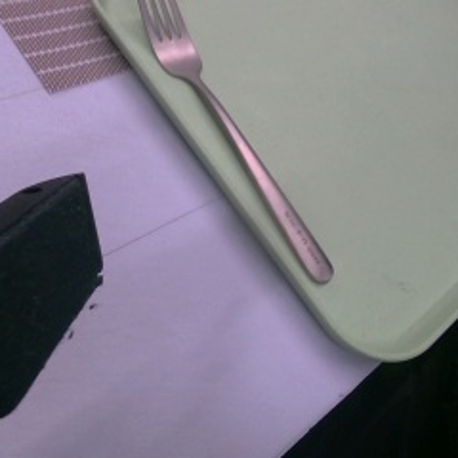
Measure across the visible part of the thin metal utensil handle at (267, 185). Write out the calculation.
Actual span ≈ 12.7 cm
Endpoints: (203, 82), (327, 282)
Span in pixels = √((327 − 203)² + (282 − 82)²) = 235 px
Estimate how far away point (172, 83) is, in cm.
22.3
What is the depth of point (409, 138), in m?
0.257
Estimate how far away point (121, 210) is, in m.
0.186
